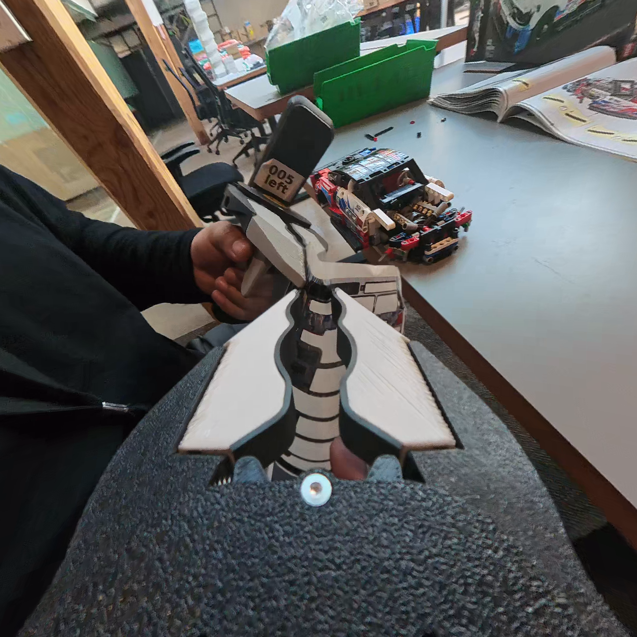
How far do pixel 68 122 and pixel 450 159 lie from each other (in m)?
0.982

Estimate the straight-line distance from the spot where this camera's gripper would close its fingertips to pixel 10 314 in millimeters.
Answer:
203

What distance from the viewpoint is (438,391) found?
7.7 centimetres

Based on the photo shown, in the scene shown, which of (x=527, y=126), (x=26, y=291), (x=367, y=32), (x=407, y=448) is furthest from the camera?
(x=367, y=32)

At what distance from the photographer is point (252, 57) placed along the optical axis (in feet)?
9.964

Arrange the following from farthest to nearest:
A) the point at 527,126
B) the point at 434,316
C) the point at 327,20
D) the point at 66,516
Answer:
the point at 327,20 > the point at 527,126 > the point at 434,316 > the point at 66,516

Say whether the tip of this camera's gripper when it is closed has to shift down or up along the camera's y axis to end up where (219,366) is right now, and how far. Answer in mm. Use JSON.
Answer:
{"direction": "down", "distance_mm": 29}

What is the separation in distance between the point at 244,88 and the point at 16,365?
5.279ft

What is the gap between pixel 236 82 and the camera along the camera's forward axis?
243.1cm

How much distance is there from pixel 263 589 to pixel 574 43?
3.213 ft

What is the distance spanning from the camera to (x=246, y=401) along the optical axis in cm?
7.4

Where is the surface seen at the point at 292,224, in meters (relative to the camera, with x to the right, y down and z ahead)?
(-0.022, -0.079, 0.225)

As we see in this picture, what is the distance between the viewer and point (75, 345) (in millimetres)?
202

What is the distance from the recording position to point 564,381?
0.188 meters

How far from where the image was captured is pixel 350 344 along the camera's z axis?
9.8 cm

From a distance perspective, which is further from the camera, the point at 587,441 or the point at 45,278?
the point at 45,278

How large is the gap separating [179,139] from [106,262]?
567.3 cm

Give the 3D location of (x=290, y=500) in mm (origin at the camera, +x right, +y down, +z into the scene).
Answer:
(-5, 34, 50)

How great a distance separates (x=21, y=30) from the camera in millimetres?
580

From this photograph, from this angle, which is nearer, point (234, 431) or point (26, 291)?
point (234, 431)

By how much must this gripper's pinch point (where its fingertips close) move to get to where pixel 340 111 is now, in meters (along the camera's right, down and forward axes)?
(0.058, -0.523, 0.542)

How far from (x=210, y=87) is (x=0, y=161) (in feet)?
7.735

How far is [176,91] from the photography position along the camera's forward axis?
4007mm

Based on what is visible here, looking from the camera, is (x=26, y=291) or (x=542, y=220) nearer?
(x=26, y=291)

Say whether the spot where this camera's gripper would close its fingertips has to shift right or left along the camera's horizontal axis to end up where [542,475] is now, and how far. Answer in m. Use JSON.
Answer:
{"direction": "right", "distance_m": 0.563}

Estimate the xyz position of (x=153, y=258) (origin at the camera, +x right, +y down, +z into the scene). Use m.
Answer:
(-0.189, -0.069, 0.306)
